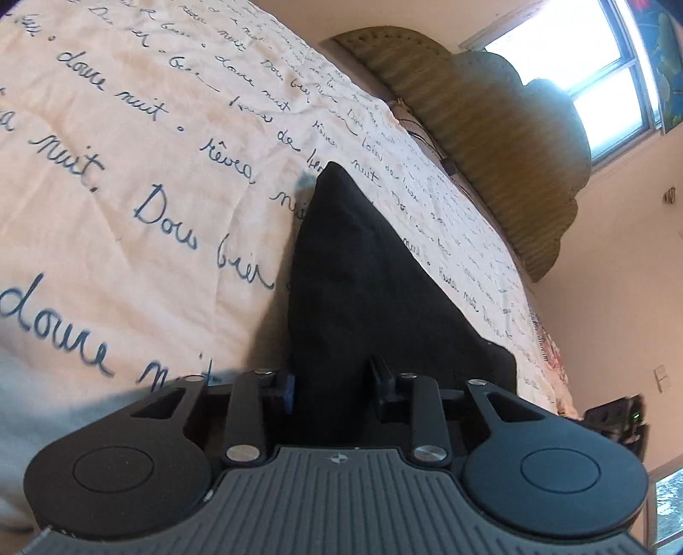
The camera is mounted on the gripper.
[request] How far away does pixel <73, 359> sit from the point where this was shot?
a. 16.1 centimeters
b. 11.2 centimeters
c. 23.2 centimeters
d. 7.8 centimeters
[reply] d
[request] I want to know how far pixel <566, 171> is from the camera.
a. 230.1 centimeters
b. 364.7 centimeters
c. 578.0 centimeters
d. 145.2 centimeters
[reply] d
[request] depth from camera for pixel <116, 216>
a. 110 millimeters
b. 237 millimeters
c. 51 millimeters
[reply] a
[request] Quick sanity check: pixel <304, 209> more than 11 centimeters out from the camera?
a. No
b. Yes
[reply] b
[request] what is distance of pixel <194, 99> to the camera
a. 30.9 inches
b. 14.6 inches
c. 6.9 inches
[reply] c
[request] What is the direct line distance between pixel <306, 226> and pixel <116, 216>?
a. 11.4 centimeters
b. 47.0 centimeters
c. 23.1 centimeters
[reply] a
